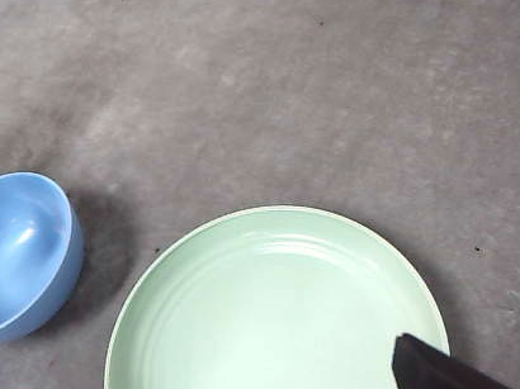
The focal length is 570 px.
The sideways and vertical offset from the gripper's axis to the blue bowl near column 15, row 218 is 137mm to the left and 99mm down.
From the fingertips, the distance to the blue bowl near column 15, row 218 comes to 373mm.
